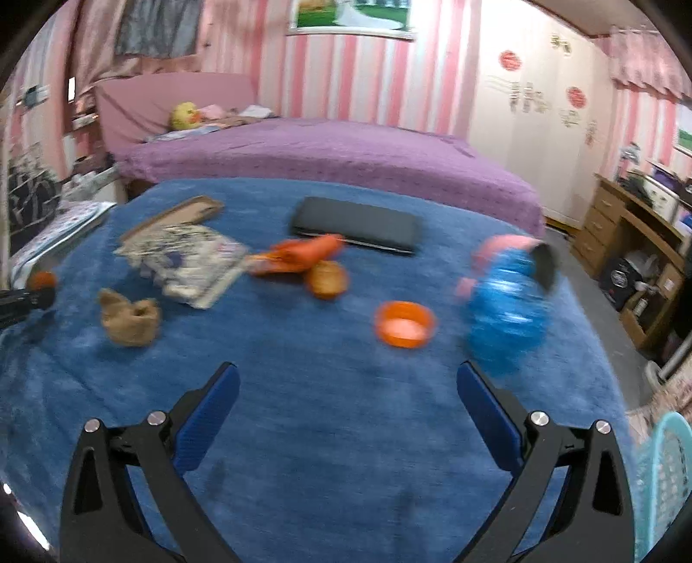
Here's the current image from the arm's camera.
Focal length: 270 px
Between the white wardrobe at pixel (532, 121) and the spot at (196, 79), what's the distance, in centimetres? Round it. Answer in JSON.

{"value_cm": 285}

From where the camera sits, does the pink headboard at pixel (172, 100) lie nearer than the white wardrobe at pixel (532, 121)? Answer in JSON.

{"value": true}

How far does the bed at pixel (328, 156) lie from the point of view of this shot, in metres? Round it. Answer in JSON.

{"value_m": 0.87}

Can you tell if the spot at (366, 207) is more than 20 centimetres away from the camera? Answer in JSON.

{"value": true}

